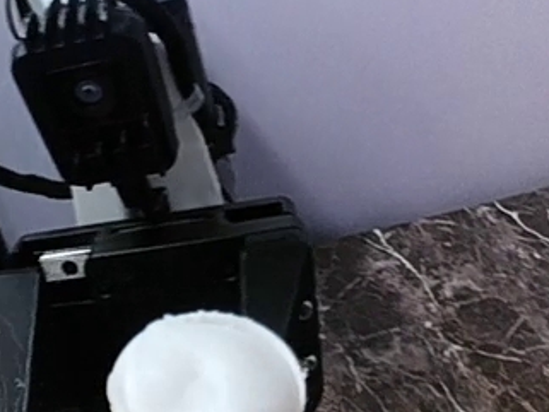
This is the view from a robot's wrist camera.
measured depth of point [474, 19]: 0.658 metres
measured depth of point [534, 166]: 0.766 metres
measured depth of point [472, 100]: 0.706 metres
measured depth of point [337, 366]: 0.522 metres
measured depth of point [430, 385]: 0.481 metres
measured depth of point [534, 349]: 0.490 metres
